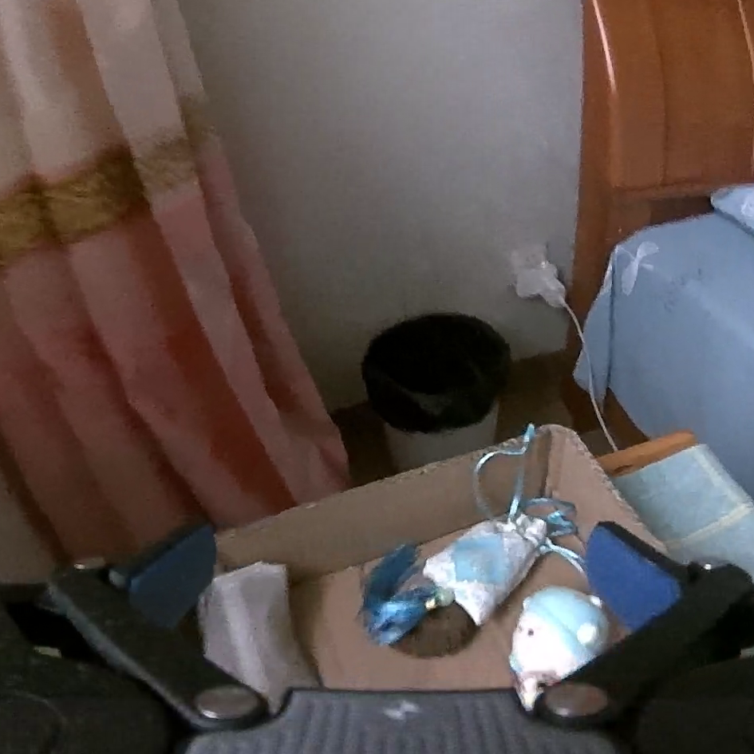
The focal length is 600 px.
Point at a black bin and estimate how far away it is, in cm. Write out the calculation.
Pixel: (436, 371)
Edge pixels: (370, 404), (510, 366)
Span in pixels = √((510 - 370)² + (404 - 366)²) = 145 px
True span ≈ 25.0 cm
Depth = focal length × true span / span in pixels = 600 × 25.0 / 145 = 103.4 cm
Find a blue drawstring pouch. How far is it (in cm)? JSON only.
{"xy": [479, 573], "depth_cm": 31.1}
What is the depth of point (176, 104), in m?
0.504
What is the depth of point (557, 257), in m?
1.173
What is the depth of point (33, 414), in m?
0.512
